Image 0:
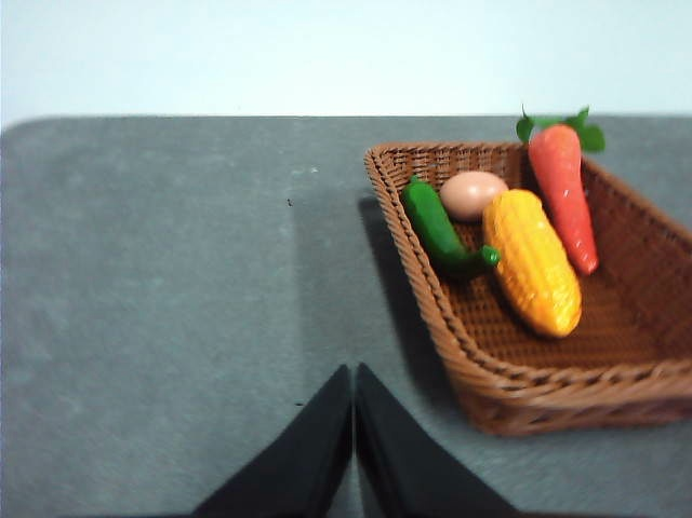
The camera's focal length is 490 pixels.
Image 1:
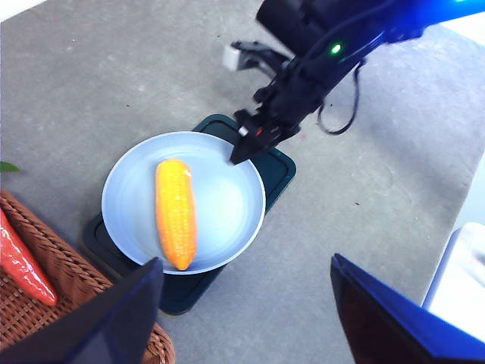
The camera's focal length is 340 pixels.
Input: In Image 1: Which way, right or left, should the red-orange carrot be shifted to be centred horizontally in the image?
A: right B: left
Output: A
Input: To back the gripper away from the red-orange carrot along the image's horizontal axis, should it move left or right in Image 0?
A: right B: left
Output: B
